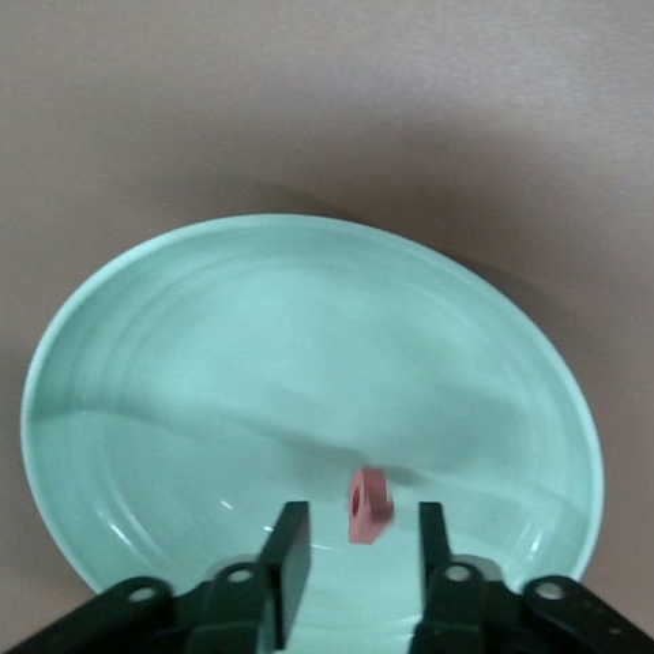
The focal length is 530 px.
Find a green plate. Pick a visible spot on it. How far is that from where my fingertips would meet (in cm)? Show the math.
Where the fingertips would meet: pixel (362, 532), depth ≈ 16.4 cm
Green plate: pixel (160, 354), depth ≈ 18.2 cm
Forward = object depth - fingertip depth = 18.2 - 16.4 = 1.8 cm
Right of the fingertips ≈ -7.1 cm
Down from the fingertips ≈ -5.5 cm
Straight-line distance = √(forward² + right² + down²) = √(1.8² + (-7.1)² + (-5.5)²) = 9.2 cm
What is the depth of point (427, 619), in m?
0.095
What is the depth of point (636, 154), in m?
0.155
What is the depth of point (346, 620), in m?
0.222
